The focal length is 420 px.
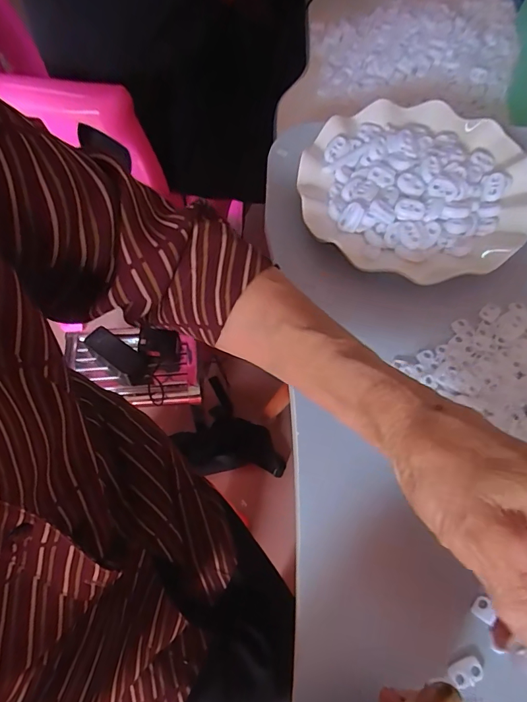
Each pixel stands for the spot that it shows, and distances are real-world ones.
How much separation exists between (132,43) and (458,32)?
717 millimetres

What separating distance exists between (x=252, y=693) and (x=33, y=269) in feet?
1.145

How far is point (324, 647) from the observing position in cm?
22.1

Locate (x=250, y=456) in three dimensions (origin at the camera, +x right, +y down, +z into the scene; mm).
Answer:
(-32, 256, 961)

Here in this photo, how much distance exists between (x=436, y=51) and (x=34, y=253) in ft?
1.730

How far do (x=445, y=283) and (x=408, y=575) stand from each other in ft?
0.660

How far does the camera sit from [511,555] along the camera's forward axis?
0.152 metres

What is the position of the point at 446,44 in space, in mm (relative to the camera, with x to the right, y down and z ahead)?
(202, -330, 561)

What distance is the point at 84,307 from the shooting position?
282mm

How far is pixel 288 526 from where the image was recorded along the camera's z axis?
2.949 ft

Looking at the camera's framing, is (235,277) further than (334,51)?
No

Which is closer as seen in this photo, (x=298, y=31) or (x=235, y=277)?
(x=235, y=277)

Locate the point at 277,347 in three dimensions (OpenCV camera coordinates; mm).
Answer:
(7, 1, 248)

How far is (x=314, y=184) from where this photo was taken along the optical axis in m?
0.376

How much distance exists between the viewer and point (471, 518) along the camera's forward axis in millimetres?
157

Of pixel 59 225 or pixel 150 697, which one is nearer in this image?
pixel 59 225

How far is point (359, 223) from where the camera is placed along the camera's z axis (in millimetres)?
347

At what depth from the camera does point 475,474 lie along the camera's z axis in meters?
0.163

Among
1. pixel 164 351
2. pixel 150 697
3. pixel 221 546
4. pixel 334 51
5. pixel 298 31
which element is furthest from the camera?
pixel 298 31

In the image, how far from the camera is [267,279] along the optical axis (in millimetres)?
266

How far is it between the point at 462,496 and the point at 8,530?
235 mm

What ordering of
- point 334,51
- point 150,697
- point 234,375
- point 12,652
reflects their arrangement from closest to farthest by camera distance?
1. point 12,652
2. point 150,697
3. point 334,51
4. point 234,375

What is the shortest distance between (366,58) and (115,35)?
695mm
